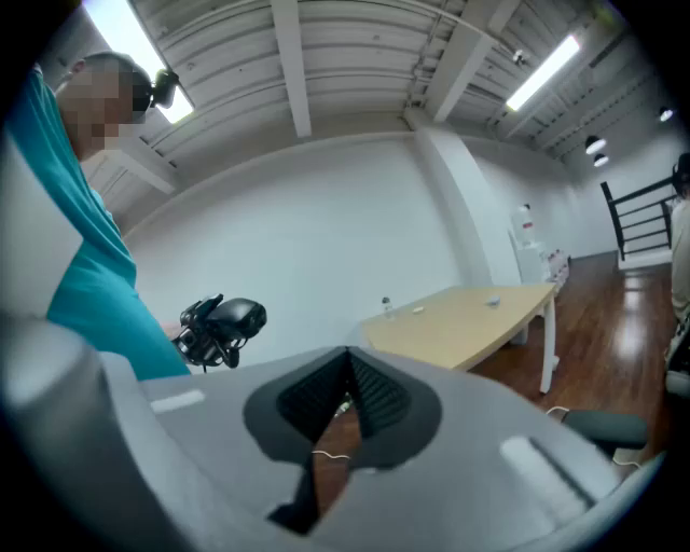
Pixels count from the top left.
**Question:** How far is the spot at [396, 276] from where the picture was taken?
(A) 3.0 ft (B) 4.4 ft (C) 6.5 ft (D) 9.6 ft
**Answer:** (B) 4.4 ft

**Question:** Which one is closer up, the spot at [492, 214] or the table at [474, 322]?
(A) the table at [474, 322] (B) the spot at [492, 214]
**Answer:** (A) the table at [474, 322]

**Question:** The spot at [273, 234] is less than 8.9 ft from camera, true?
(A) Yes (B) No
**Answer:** (A) Yes

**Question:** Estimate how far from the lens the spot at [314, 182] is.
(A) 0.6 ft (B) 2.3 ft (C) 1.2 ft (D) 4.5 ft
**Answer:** (D) 4.5 ft

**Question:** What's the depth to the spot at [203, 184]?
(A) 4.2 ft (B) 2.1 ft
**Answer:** (A) 4.2 ft

